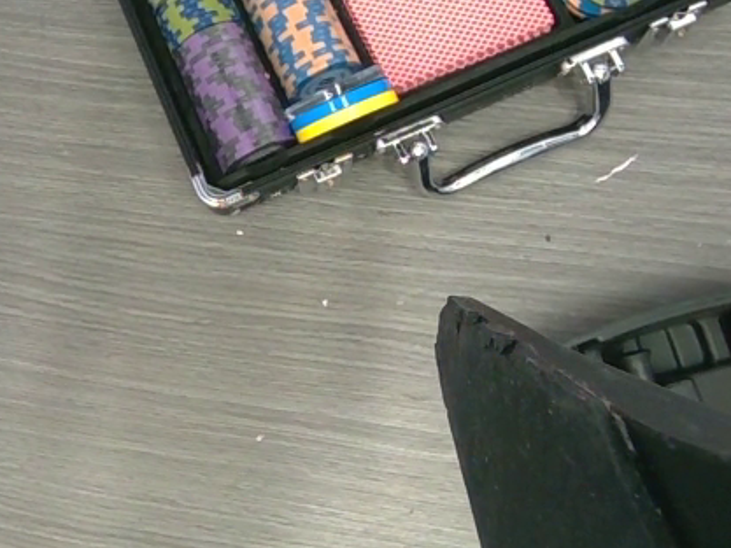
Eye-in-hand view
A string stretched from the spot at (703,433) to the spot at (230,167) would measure 11 inches.
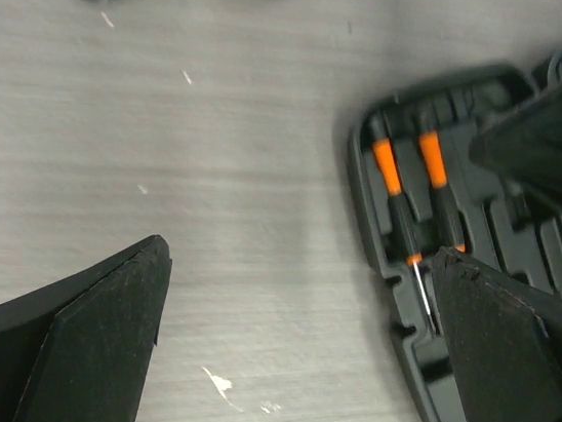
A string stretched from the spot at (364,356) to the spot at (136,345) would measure 8 inches.
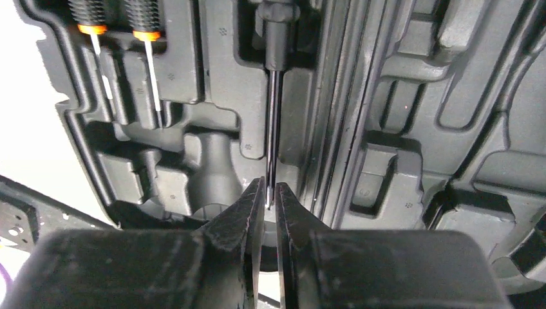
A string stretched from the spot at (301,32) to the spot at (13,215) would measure 13 inches.
